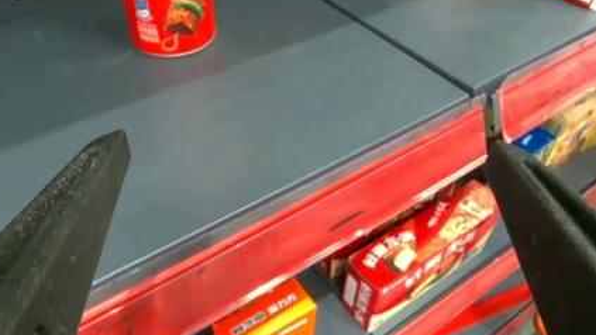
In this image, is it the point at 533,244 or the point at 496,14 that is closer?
the point at 533,244

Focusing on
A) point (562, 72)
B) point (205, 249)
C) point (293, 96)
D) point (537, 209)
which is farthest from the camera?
point (562, 72)

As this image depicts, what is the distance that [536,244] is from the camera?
0.103 meters

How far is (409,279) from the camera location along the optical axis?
620 mm

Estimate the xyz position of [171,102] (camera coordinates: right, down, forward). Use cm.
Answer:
(-8.7, -4.5, 31.4)

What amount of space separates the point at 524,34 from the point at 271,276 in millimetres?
291

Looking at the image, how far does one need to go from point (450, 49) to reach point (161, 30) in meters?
0.220

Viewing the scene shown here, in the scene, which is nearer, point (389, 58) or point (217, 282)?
point (217, 282)

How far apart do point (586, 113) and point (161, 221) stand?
29.29 inches

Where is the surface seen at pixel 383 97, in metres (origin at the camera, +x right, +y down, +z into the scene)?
(0.058, -0.048, 0.324)

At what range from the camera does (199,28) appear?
346 mm

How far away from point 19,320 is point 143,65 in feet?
0.985

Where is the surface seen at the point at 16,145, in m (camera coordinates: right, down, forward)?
(-0.177, -0.014, 0.279)

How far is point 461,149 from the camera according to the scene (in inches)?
12.81

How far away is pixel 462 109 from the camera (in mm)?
315

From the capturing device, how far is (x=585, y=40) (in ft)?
1.248

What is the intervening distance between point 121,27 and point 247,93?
0.464 ft

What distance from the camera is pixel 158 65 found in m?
0.343

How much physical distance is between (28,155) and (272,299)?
292 millimetres

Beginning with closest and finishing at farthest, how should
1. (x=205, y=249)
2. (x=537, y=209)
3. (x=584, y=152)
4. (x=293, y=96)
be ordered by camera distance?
(x=537, y=209)
(x=205, y=249)
(x=293, y=96)
(x=584, y=152)

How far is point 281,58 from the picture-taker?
35.4 cm

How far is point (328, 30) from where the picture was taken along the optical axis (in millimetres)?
386
